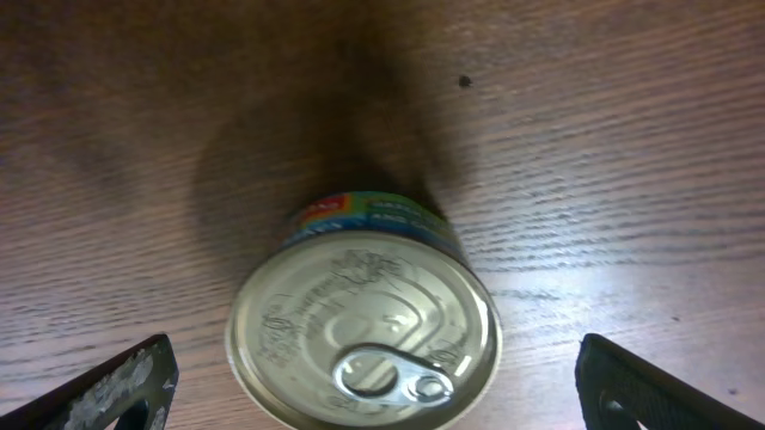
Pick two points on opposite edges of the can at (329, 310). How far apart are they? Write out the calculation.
Physical span ≈ 7.0 cm
Endpoints: (232, 310), (495, 310)
Apparent span = 495 − 232 = 263 px
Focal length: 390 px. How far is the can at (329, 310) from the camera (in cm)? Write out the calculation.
Depth = focal length × physical span ÷ apparent span = 390 × 7.0 ÷ 263 = 10.4 cm
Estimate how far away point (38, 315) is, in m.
0.14
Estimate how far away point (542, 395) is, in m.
0.16
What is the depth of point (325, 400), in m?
0.12
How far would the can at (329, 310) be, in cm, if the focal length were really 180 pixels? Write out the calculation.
Depth = focal length × physical span ÷ apparent span = 180 × 7.0 ÷ 263 = 4.8 cm
